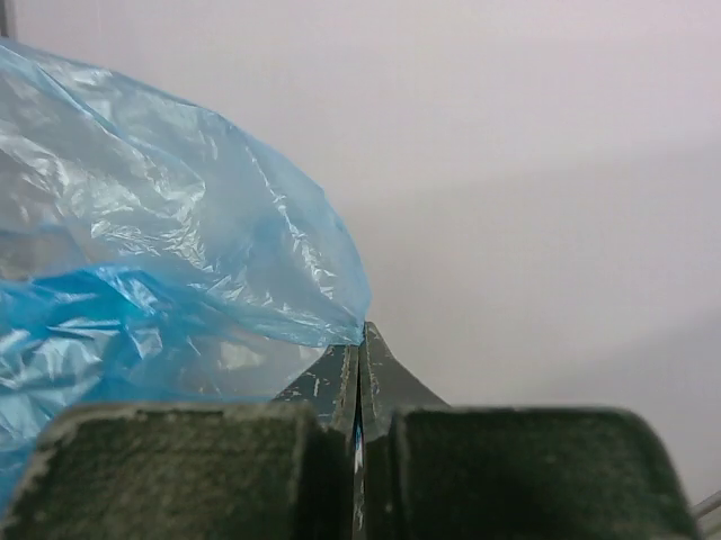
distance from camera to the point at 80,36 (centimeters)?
61.3 cm
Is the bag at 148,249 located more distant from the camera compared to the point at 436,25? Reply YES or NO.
NO
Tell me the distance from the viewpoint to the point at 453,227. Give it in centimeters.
55.1 cm
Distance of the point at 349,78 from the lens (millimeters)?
516 mm
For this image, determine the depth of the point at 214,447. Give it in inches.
1.3 in
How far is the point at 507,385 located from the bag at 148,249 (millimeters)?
578 mm
